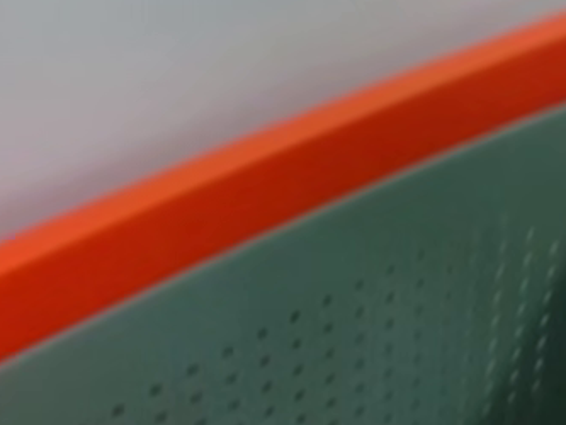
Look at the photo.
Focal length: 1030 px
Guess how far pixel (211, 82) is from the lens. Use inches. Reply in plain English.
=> Estimated at 9.3 in.
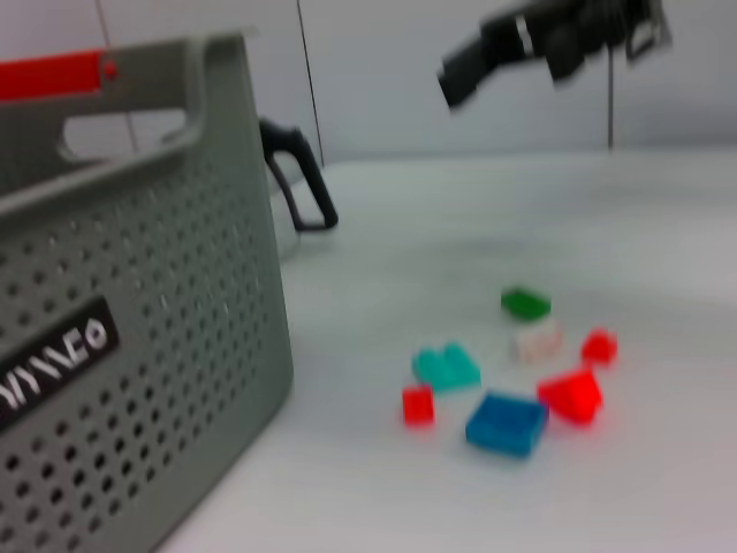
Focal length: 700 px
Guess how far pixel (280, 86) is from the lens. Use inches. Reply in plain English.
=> Estimated at 36.5 in.
